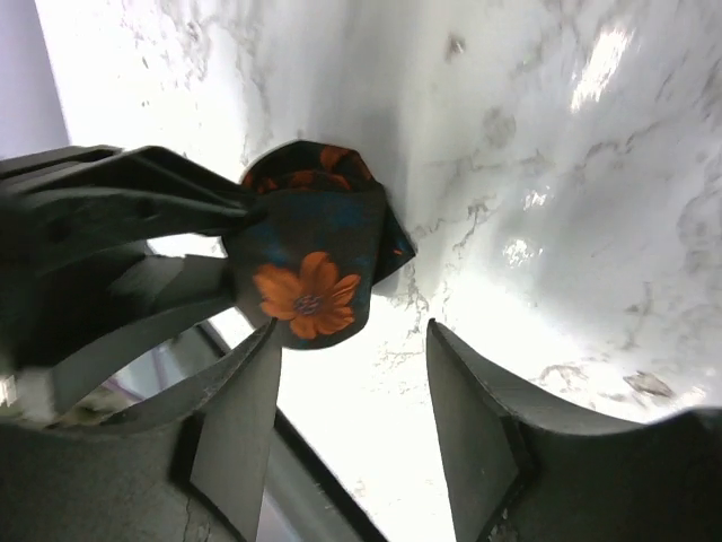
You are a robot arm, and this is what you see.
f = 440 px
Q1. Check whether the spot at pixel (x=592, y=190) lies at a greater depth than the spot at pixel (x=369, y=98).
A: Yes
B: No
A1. B

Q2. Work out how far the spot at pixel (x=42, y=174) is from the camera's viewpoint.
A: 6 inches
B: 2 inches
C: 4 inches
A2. A

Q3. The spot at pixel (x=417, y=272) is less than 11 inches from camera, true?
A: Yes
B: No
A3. A

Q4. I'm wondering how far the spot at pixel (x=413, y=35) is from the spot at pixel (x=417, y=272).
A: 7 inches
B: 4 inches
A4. B

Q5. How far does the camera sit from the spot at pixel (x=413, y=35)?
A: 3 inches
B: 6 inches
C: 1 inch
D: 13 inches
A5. B

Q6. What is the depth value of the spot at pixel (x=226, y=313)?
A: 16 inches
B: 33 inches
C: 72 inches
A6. A

